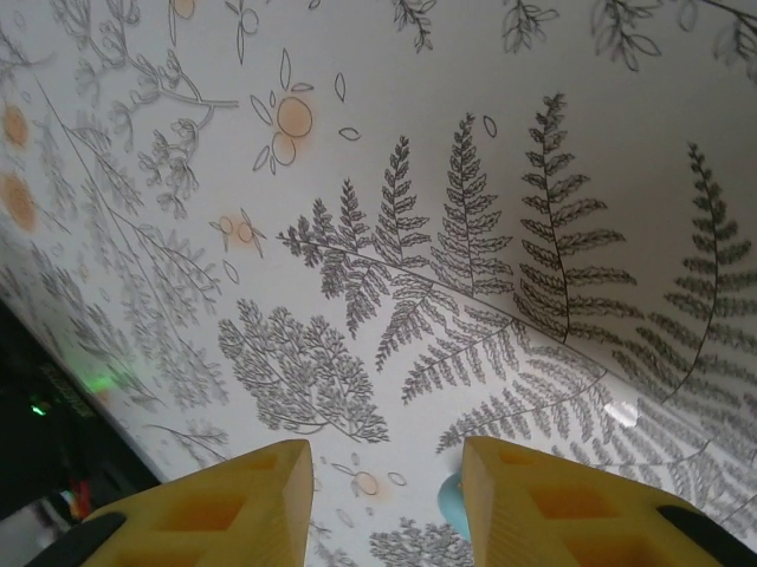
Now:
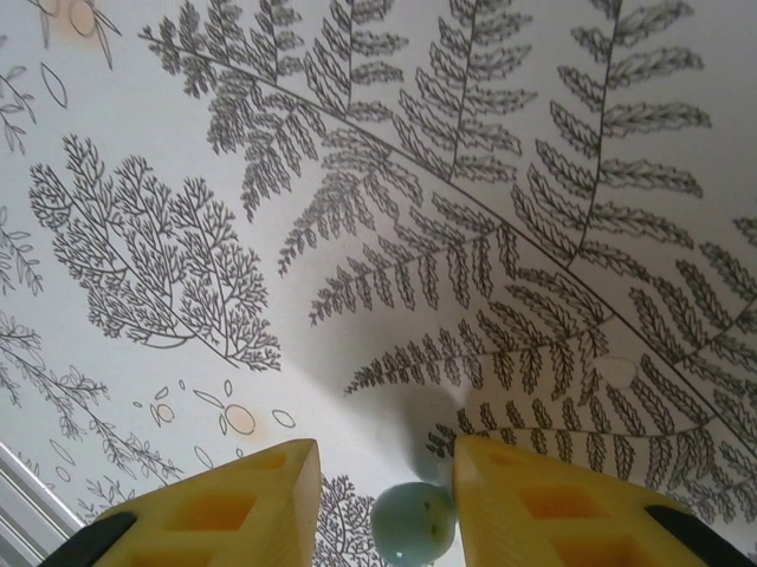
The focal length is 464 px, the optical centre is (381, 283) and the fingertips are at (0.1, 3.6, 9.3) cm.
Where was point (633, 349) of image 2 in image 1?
[629, 394]
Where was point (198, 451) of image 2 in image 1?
[339, 513]
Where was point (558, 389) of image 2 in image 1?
[585, 432]
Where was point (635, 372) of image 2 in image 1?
[637, 412]
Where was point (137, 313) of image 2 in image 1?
[289, 410]
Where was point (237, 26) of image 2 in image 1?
[330, 224]
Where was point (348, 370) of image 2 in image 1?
[435, 435]
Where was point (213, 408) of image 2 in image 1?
[346, 476]
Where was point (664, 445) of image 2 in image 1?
[680, 470]
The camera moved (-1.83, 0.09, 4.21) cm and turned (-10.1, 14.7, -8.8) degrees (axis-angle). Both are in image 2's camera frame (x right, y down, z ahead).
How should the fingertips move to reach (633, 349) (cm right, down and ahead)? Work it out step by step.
Match in image 1: (629, 394)
Lens distortion: small
With the camera's turn undone = (629, 394) rotated by (10.1, -14.7, 8.8) degrees = (476, 328)
Parallax in x = 476 - 633 = -157 px
Pixels from centre = 476 - 381 = 95 px
Depth = (focal length × move right - pixels from centre × move ahead) / parallax = (464 × (-1.83) - 95 × 4.21) / (-157) = (-849.12 - 399.95) / (-157) = -1249.07 / (-157) = 8.0 cm
Right of the camera = (x - centre x) × depth / focal length = (633 - 381) × 8.0 / 464 = 4.3 cm
Down from the camera = (y - centre y) × depth / focal length = (349 - 283) × 8.0 / 464 = 1.1 cm
Offset = (right, down, depth) - fingertips = (4.3, 1.1, 8.0) - (0.1, 3.6, 9.3) = (4.2, -2.5, -1.3) cm
Would the fingertips close on that exact spot? no
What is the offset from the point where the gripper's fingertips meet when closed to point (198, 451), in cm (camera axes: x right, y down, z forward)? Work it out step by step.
Match in image 1: (339, 513)
Lens distortion: small
With the camera's turn undone = (339, 513) rotated by (10.1, -14.7, 8.8) degrees = (191, 412)
Parallax in y = 412 - 451 = -39 px
Pixels from centre = 412 - 283 = 129 px
Depth = (focal length × move down - pixels from centre × move ahead) / parallax = (464 × 0.09 - 129 × 4.21) / (-39) = (41.76 - 543.09) / (-39) = -501.33 / (-39) = 12.9 cm
Right of the camera = (x - centre x) × depth / focal length = (198 - 381) × 12.9 / 464 = -5.1 cm
Down from the camera = (y - centre y) × depth / focal length = (451 - 283) × 12.9 / 464 = 4.7 cm
Offset = (right, down, depth) - fingertips = (-5.1, 4.7, 12.9) - (0.1, 3.6, 9.3) = (-5.2, 1.1, 3.6) cm
Would the fingertips close on that exact spot? no
